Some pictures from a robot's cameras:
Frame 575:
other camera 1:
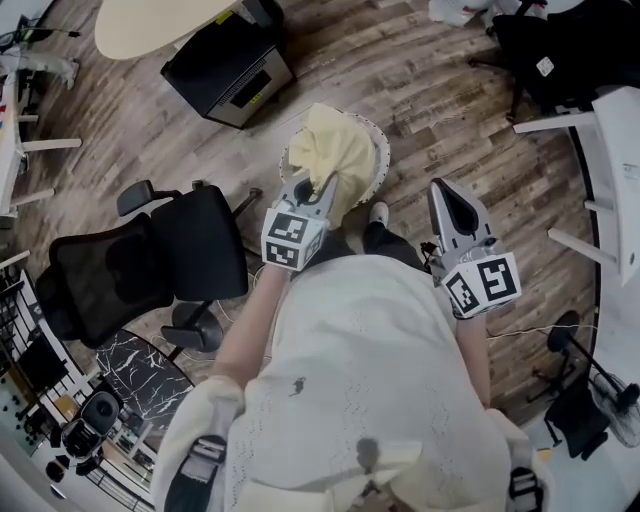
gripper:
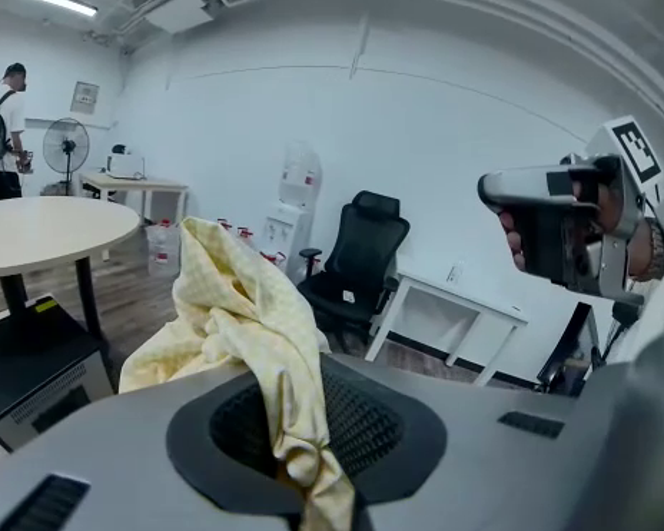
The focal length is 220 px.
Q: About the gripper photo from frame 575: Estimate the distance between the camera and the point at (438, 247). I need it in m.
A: 1.77 m
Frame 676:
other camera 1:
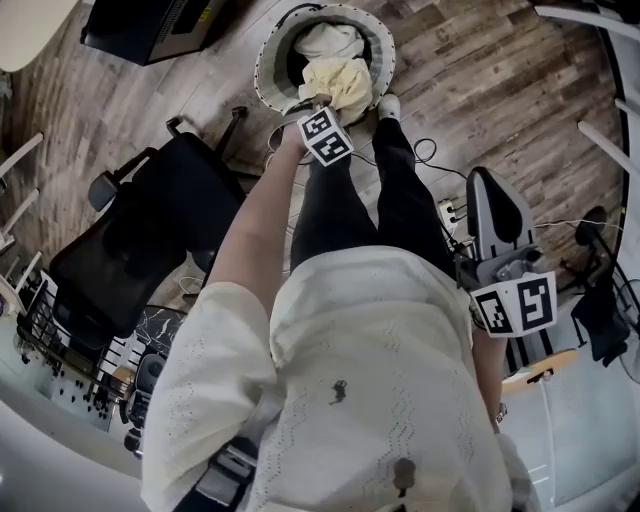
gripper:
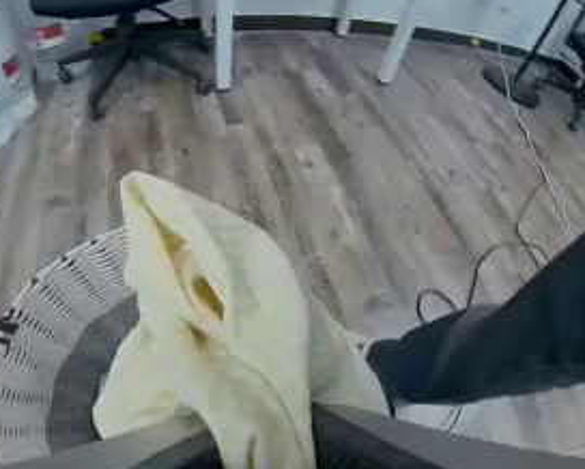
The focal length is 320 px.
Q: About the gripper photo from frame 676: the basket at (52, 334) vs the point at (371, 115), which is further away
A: the point at (371, 115)
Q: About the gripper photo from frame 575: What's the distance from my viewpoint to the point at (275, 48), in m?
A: 1.69 m
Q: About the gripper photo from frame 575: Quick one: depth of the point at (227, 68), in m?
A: 1.86 m
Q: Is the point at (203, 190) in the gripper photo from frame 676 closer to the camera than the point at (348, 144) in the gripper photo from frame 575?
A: yes
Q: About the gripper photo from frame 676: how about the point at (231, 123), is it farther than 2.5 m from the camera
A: no
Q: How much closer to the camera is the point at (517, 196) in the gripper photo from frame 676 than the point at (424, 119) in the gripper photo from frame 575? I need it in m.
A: 0.43 m
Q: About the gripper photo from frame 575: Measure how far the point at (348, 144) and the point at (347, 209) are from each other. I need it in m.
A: 0.62 m
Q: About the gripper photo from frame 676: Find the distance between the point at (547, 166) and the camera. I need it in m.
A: 1.30 m
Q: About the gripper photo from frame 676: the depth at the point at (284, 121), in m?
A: 1.19 m
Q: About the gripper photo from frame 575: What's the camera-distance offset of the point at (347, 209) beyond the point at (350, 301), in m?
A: 0.34 m
